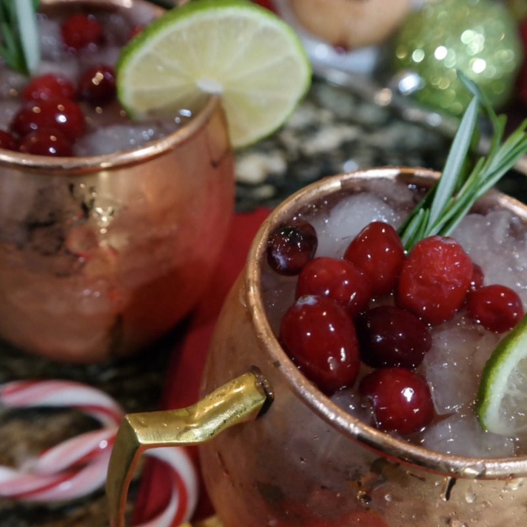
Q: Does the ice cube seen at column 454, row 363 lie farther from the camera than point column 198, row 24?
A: No.
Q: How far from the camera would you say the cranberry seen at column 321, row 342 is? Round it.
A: 19 cm.
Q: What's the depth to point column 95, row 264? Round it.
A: 24 cm.
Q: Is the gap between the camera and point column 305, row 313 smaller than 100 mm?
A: No.
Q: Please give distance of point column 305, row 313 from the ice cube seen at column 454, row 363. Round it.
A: 4 cm.
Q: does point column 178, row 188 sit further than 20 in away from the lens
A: No.
